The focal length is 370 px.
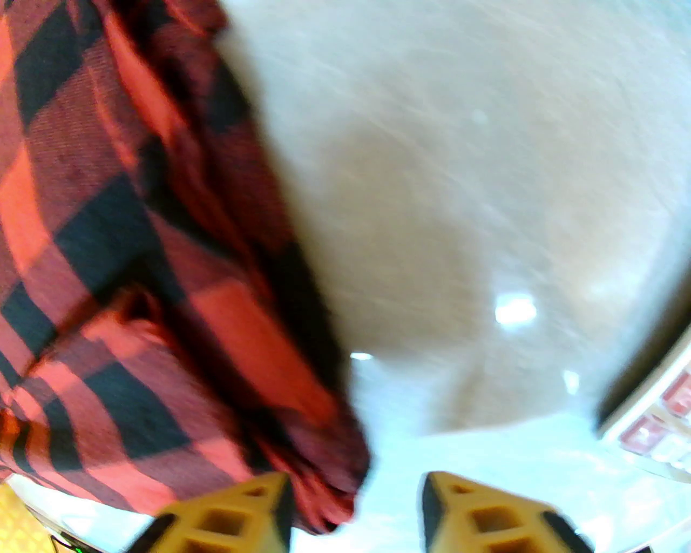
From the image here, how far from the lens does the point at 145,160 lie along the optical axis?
7.2 cm

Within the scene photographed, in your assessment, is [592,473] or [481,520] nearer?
[481,520]

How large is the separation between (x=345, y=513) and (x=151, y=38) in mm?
152

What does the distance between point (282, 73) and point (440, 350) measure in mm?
74

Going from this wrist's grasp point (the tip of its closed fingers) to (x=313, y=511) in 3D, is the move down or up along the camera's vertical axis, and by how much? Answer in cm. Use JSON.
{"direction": "down", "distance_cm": 2.6}

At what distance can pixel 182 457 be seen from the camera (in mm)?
103

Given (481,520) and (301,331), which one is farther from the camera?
(301,331)

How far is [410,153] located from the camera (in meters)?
0.069

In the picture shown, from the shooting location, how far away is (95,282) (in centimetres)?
8.6

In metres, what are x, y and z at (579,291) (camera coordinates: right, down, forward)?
(0.058, 0.000, 0.074)

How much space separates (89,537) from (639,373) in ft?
1.615

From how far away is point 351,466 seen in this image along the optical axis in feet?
0.335

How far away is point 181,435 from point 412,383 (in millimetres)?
72

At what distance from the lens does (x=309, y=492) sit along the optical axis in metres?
0.104

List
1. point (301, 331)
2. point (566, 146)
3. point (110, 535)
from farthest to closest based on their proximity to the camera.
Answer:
point (110, 535)
point (301, 331)
point (566, 146)

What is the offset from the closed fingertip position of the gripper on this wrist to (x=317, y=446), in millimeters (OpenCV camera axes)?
(-10, -5, 7)

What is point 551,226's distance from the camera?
0.070 meters

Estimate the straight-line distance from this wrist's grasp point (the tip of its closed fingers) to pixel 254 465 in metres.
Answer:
0.032

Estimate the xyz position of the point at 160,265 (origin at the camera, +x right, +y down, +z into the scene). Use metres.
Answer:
(-0.045, -0.007, 0.081)

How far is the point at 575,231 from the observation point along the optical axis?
69 mm

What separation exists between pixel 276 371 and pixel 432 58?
0.268ft

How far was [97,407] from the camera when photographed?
102mm

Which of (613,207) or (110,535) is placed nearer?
(613,207)

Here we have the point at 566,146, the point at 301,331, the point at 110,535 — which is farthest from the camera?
the point at 110,535

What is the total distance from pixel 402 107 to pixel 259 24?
0.037m

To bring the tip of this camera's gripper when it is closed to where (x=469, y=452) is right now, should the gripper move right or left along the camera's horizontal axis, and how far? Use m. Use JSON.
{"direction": "right", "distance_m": 0.037}

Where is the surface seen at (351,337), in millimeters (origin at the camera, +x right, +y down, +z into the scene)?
(2, 11, 89)
